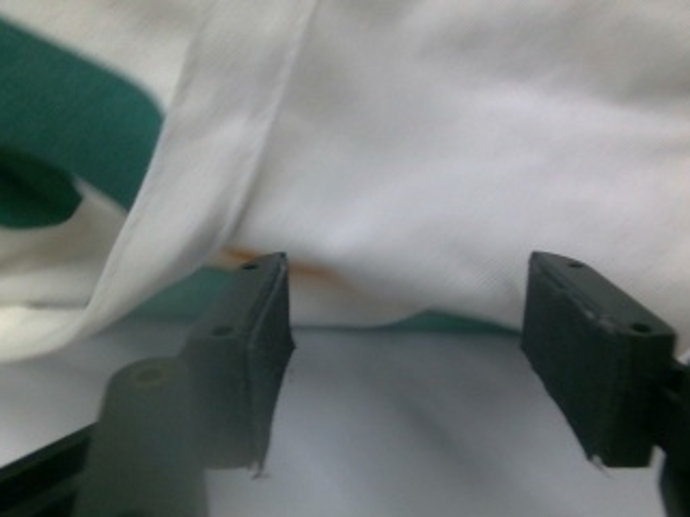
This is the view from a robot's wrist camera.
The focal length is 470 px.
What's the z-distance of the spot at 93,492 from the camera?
5.0 centimetres
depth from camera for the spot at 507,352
16.0 centimetres
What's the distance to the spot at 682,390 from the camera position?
6.3 centimetres
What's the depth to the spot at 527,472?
13.1 centimetres
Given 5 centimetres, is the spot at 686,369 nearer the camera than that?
nope
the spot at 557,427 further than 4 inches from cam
yep
